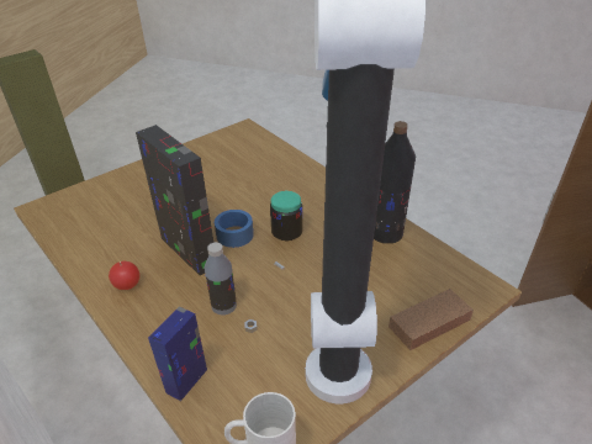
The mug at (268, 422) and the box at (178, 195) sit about 51.7 cm from each other.
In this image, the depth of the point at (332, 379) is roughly 99.5 cm.
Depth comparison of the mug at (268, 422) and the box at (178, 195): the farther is the box.
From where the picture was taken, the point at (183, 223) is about 121.7 cm away.
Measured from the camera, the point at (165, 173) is 116.6 cm away.
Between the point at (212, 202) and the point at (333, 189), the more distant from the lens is the point at (212, 202).
